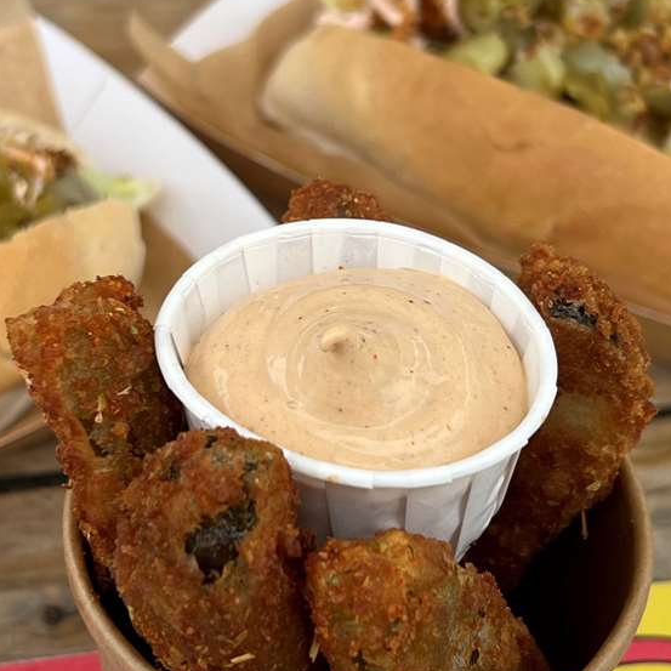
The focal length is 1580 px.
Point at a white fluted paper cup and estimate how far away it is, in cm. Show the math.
Location: (342, 483)
Edges: (212, 251), (506, 487)
Apparent span = √((506 - 212)² + (487 - 251)²) = 377 px
True span ≈ 5.0 cm
Depth = focal length · true span / apparent span = 1580 · 5.0 / 377 = 21.0 cm
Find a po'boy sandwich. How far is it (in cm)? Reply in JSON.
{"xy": [650, 149], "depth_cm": 36.6}
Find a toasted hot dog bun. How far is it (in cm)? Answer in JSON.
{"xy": [609, 205], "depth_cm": 37.1}
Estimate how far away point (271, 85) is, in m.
0.425
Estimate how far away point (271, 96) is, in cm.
42.6
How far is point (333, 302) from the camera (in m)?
0.210
